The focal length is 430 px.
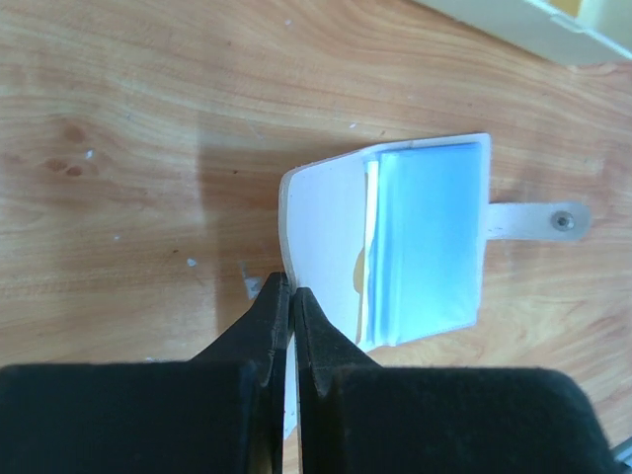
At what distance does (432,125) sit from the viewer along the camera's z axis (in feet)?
0.696

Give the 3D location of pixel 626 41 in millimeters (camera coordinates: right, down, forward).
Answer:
(166, -104, 234)

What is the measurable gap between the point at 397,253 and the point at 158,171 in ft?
0.378

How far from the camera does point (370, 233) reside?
0.637 ft

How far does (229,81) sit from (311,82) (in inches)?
1.37

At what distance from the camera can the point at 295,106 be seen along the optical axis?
16.8 centimetres

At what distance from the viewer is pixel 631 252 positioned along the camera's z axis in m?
0.385

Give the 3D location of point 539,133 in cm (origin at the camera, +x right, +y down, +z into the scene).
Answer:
(13.6, -6.3, 26.5)

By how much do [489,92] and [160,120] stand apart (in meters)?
0.173

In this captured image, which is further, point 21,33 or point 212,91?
point 212,91

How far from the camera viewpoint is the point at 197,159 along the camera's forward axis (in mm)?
151

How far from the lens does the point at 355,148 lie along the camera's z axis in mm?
189

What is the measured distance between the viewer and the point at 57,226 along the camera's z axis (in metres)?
0.131

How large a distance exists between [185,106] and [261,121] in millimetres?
29

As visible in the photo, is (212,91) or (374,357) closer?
(212,91)

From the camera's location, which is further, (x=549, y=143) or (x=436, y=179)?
(x=549, y=143)

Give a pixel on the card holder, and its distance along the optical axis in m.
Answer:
[320, 247], 0.156 m

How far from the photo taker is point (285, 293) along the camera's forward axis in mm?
130
